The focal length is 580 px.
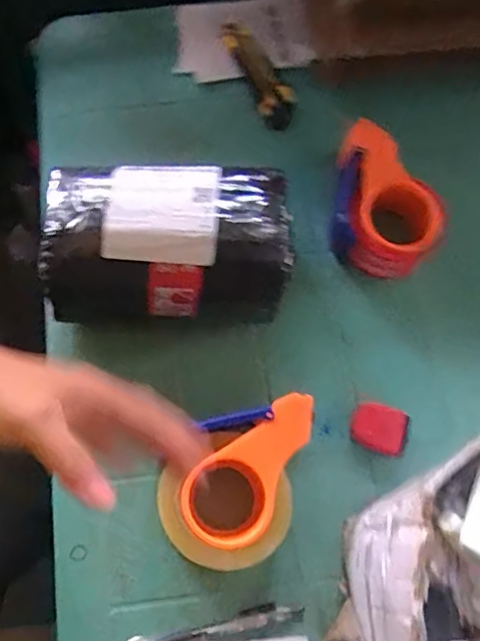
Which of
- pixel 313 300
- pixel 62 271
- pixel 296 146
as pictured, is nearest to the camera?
pixel 62 271

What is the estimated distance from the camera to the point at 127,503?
0.54m

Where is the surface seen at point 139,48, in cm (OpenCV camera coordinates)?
(-13.3, -35.7, 75.3)

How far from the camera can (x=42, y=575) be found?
95.0 centimetres

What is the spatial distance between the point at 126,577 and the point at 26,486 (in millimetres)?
539

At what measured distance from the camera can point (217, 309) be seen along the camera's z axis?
0.58 metres

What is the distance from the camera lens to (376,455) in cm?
57.9

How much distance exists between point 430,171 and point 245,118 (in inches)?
9.67

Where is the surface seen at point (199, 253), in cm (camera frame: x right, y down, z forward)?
(-3.7, -6.1, 52.5)

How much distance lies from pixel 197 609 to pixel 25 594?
574 mm

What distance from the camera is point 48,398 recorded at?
298 mm

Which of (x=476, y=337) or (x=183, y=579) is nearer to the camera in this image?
(x=183, y=579)

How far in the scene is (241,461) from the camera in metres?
0.51

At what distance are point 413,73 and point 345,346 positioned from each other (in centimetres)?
34.9

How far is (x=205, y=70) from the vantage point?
730mm

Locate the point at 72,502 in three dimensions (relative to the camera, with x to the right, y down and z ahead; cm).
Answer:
(-15.8, 17.1, 53.1)

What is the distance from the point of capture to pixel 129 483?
1.775ft

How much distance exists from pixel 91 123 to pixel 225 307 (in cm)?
30.7

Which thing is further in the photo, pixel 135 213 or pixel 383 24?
pixel 383 24

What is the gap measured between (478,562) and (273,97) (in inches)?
21.15

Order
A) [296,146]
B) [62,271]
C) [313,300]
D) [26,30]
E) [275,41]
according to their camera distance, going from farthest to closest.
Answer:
[26,30] > [275,41] > [296,146] > [313,300] > [62,271]

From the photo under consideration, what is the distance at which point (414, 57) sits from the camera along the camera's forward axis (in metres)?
0.69

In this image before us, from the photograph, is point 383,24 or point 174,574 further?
point 383,24
